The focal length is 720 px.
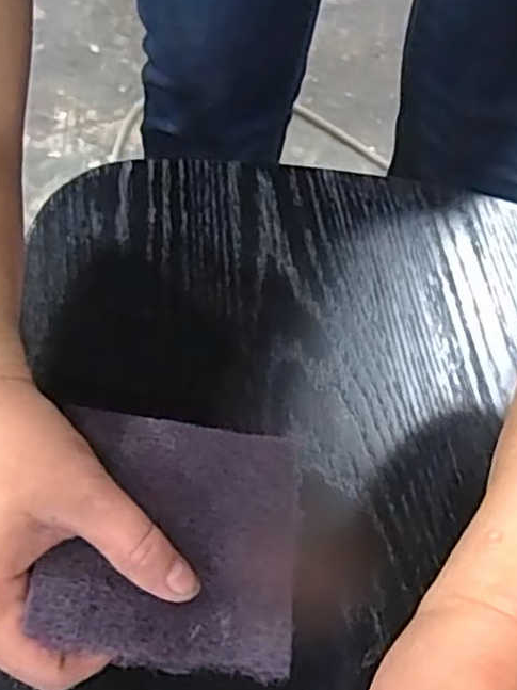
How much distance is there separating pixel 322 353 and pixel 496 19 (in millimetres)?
264

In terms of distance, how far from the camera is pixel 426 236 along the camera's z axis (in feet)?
1.457

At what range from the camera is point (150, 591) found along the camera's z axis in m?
0.255

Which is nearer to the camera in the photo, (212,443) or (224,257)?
(212,443)

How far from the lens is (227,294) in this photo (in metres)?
0.397

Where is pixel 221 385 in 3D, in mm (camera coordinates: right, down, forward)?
(-19, 22, 364)

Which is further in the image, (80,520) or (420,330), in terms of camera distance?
(420,330)

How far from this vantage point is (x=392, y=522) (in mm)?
332

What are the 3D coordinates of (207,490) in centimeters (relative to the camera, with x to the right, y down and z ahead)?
(-2.1, 6.1, 29.7)

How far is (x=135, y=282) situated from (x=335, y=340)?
4.43 inches

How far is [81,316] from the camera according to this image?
1.230ft

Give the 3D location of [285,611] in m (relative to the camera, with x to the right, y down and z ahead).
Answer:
(0.011, 0.105, 0.275)

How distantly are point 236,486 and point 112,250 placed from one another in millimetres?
166

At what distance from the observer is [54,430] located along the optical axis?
0.847 feet

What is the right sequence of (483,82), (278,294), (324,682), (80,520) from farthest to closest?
1. (483,82)
2. (278,294)
3. (324,682)
4. (80,520)

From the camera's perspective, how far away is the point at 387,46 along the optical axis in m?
1.365

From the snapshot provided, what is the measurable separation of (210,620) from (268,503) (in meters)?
0.055

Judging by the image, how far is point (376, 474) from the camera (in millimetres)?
349

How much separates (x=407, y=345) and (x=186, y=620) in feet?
0.672

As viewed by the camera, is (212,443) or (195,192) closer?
(212,443)

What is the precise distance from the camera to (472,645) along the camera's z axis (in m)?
0.221

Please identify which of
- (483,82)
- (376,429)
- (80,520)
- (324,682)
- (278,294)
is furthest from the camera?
(483,82)

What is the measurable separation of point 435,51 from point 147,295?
0.982 ft
